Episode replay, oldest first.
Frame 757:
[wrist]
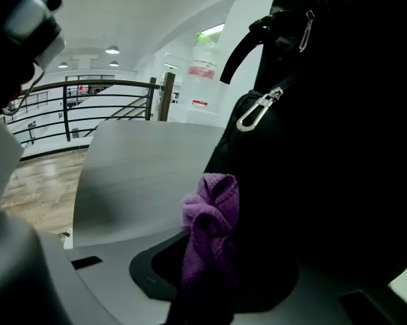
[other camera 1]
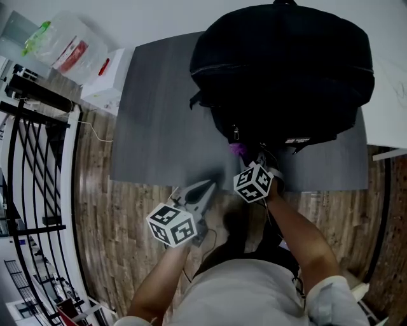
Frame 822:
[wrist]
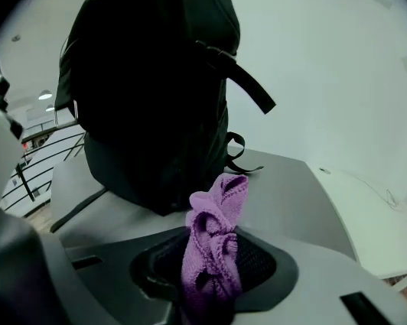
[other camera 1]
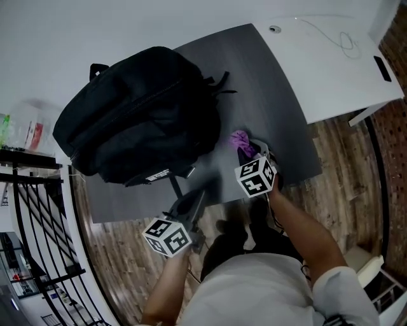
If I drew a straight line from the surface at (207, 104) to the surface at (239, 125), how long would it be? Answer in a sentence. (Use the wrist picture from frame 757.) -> The straight-line distance between the surface at (207, 104) and the surface at (239, 125) is 78.5 centimeters.
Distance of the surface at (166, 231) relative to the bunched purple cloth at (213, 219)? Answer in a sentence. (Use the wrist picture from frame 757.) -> The actual distance between the bunched purple cloth at (213, 219) and the surface at (166, 231) is close to 8.8 centimeters.
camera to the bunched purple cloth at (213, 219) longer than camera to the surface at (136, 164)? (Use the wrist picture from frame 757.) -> no
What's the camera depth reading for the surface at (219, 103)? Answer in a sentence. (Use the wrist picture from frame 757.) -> From the lens, the surface at (219, 103) is about 84.9 centimeters away.
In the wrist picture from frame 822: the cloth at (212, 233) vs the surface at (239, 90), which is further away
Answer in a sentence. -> Between the cloth at (212, 233) and the surface at (239, 90), the object deeper in the scene is the surface at (239, 90).
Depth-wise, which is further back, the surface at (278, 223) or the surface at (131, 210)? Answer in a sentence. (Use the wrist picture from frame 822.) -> Of the two, the surface at (278, 223) and the surface at (131, 210), the farther is the surface at (131, 210).
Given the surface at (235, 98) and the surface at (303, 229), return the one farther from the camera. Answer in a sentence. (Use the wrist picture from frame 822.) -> For the surface at (235, 98) versus the surface at (303, 229), the deeper object is the surface at (235, 98).
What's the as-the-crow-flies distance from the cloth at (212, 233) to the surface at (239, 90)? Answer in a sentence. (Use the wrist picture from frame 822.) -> The direct distance between the cloth at (212, 233) and the surface at (239, 90) works out to 70.1 centimeters.
